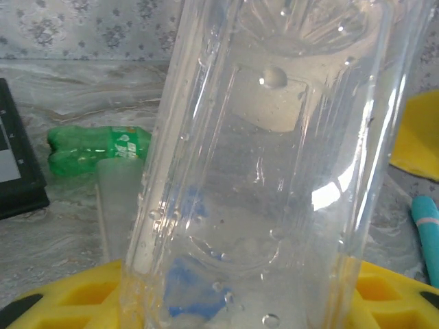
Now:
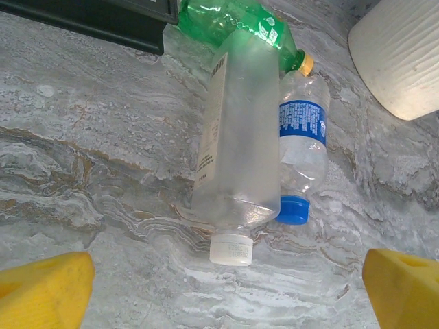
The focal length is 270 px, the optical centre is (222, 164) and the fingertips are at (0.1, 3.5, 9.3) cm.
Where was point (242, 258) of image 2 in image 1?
out of view
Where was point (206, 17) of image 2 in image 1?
[72, 158]
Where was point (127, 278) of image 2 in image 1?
out of view
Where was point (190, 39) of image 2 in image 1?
[70, 175]
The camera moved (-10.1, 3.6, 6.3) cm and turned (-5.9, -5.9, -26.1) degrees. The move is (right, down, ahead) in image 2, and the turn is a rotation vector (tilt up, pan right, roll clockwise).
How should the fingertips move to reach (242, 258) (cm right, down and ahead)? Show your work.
Same point in image 1: out of view, so can't triangulate
Depth by eye: about 17.9 cm
Right of the camera = (x - centre x) * depth / focal length = (242 - 222) * 17.9 / 270 = 1.3 cm
Down from the camera = (y - centre y) * depth / focal length = (258 - 164) * 17.9 / 270 = 6.2 cm
Offset = (right, down, depth) - fingertips = (1.3, 6.2, 17.9) - (0.1, 3.5, 9.3) = (1.2, 2.7, 8.6) cm
Between the fingers? no
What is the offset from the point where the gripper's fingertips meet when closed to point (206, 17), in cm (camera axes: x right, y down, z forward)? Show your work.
Same point in image 1: (72, 158)
Lens distortion: small
With the camera's turn undone = (72, 158) rotated by (5.9, 5.9, 26.1) degrees = (126, 74)
Parallax in x = 126 - 206 = -80 px
Pixels from centre = 126 - 222 = -96 px
Depth = (focal length * move right - pixels from centre * move ahead) / parallax = (270 * (-10.1) - (-96) * 6.3) / (-80) = (-2727 - (-604.8)) / (-80) = -2122.2 / (-80) = 26.5 cm
Right of the camera: about -1.6 cm
Down from the camera: about -14.6 cm
Offset = (right, down, depth) - fingertips = (-1.6, -14.6, 26.5) - (0.1, 3.5, 9.3) = (-1.7, -18.1, 17.2) cm
Between the fingers? no
